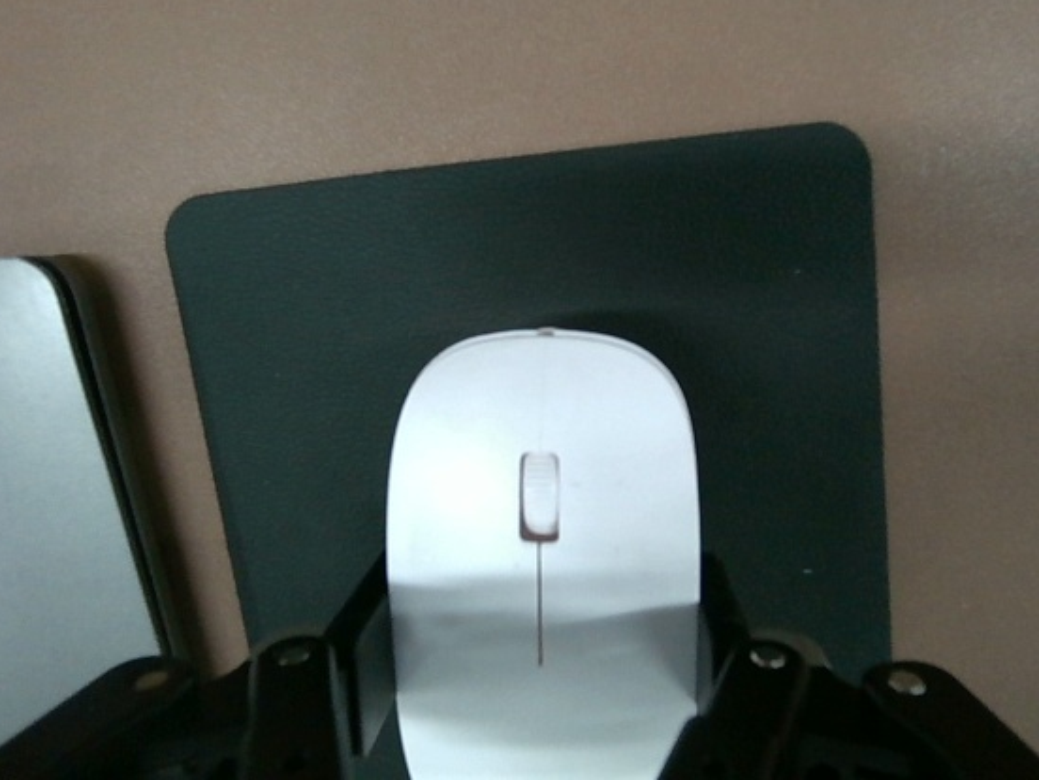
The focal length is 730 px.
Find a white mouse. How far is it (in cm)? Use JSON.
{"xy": [544, 549], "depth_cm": 12.5}
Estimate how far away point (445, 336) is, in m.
0.172
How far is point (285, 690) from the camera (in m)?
0.104
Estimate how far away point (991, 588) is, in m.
0.181
